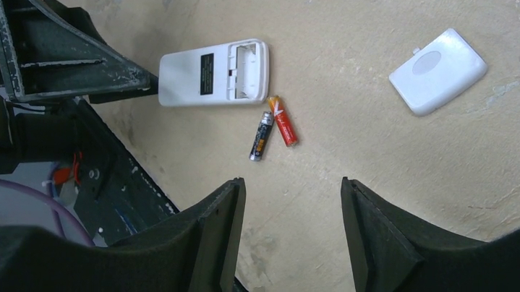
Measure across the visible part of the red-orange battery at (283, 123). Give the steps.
Actual span ≈ 4.3 cm
Edge pixels: (272, 96), (293, 145)
Apparent span = √((293 − 272)² + (145 − 96)²) = 53 px
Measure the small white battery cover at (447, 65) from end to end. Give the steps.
Actual span ≈ 4.9 cm
Edge pixels: (403, 98), (471, 48)
Apparent span = √((471 − 403)² + (98 − 48)²) = 84 px
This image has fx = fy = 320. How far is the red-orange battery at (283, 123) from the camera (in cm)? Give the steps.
Depth = focal length × actual span ÷ apparent span = 320 × 4.3 ÷ 53 = 26.0 cm
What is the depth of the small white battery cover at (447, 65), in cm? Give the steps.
Depth = focal length × actual span ÷ apparent span = 320 × 4.9 ÷ 84 = 18.7 cm
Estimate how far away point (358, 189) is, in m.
0.116
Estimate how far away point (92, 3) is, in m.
0.442
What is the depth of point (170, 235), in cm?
7.4
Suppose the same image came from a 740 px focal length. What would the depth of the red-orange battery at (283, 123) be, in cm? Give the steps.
Depth = focal length × actual span ÷ apparent span = 740 × 4.3 ÷ 53 = 60.0 cm
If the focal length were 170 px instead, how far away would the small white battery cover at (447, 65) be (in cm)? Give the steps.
Depth = focal length × actual span ÷ apparent span = 170 × 4.9 ÷ 84 = 9.9 cm
